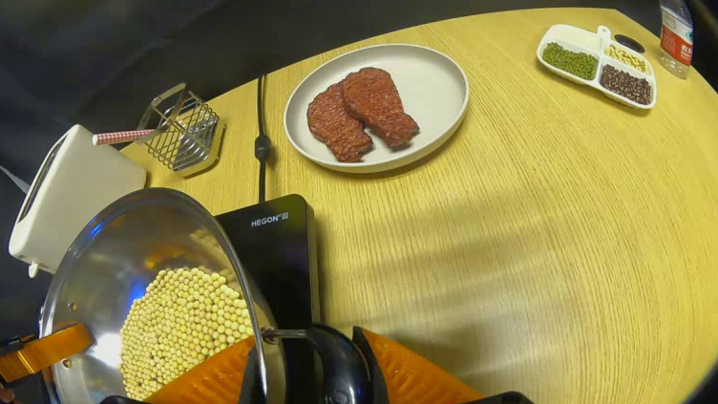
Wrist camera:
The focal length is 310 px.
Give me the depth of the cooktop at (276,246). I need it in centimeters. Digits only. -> 21.9
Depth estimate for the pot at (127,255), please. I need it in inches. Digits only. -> 8.2
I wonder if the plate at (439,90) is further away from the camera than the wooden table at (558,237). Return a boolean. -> True
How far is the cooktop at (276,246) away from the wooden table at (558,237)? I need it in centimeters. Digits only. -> 22.7
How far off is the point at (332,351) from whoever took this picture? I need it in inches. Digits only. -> 4.0
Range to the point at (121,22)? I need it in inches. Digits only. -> 12.9
